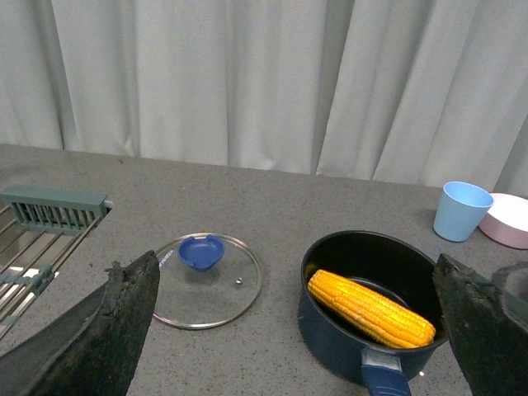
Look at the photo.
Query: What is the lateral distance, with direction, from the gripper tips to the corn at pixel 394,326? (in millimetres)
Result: 124 millimetres to the right
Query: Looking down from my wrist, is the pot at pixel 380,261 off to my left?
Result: no
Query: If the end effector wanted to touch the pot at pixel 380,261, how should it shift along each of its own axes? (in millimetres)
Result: 147 millimetres to the right / 221 millimetres down / 263 millimetres forward
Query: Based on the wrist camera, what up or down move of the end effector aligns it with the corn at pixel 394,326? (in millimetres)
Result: 210 millimetres down
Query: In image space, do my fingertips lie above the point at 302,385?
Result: yes
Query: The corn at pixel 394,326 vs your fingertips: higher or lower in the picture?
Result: lower
